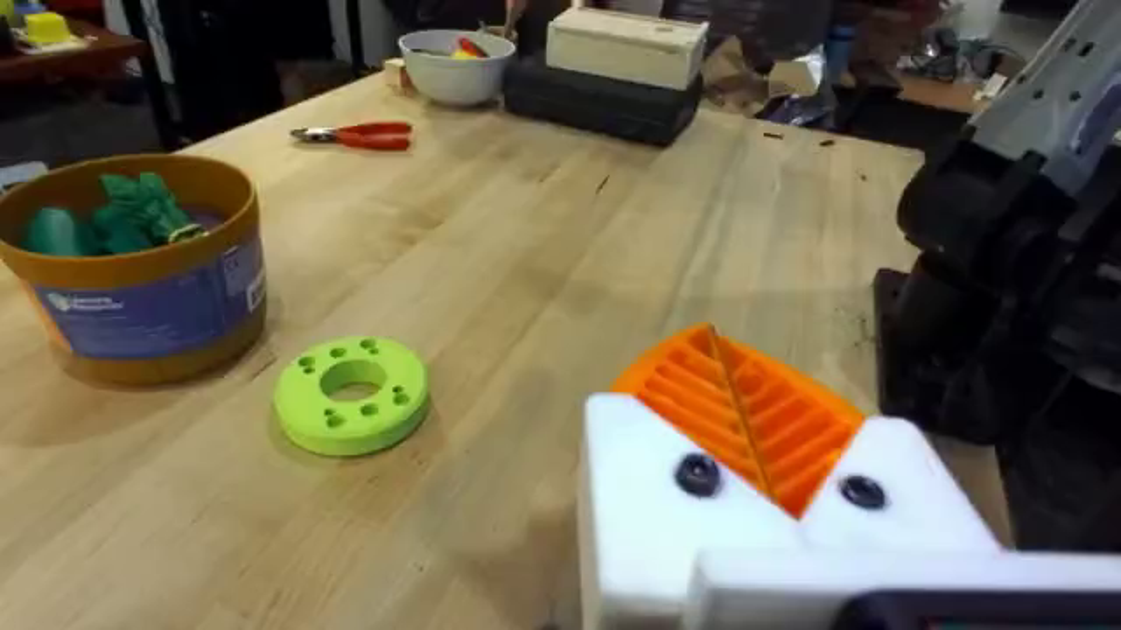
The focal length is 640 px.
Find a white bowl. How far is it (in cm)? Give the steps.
Pixel: (458, 65)
Edge pixels: (406, 69), (505, 66)
Apparent size = √((505 - 406)² + (69 - 66)²) = 99 px
Real size ≈ 12.6 cm
Distance from the camera = focal length · real size / apparent size = 640 · 12.6 / 99 = 81.5 cm
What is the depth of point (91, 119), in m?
2.961
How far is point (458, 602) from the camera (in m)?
0.296
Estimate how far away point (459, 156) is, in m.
0.719
